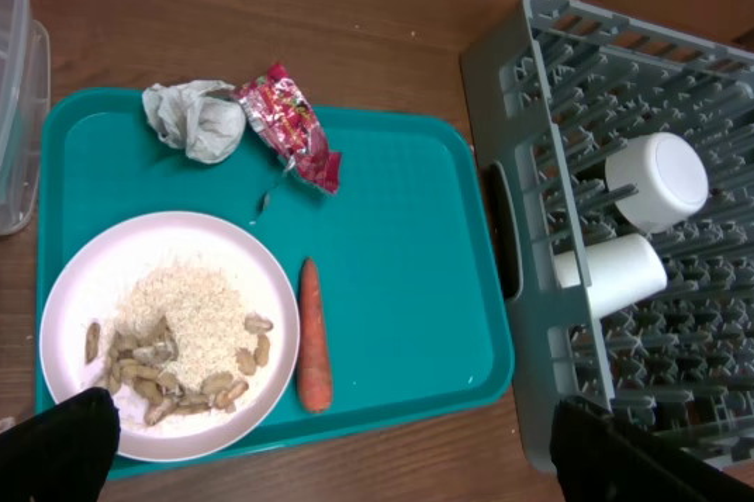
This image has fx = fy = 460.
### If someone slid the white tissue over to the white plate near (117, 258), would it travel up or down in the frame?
Down

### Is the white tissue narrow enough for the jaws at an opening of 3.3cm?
Nope

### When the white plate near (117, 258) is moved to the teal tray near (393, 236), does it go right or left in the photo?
Right

